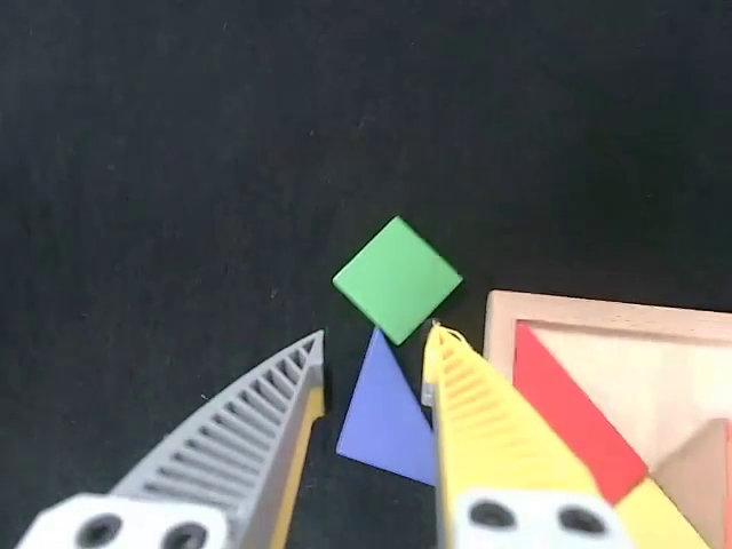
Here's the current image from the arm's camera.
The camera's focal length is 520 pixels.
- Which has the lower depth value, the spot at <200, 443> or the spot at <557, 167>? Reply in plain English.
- The closer one is the spot at <200, 443>.
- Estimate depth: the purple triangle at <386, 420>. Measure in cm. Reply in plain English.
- Roughly 18.2 cm.
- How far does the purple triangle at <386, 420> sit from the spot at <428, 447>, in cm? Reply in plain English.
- Close to 1.7 cm.
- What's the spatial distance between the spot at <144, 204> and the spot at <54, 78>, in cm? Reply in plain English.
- Straight line: 6.7 cm.
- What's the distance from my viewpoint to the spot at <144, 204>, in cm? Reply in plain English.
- It's roughly 20.3 cm from the lens.
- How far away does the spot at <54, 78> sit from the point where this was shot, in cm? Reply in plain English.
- It's about 21.2 cm away.
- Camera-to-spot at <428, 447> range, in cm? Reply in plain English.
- Close to 18.1 cm.
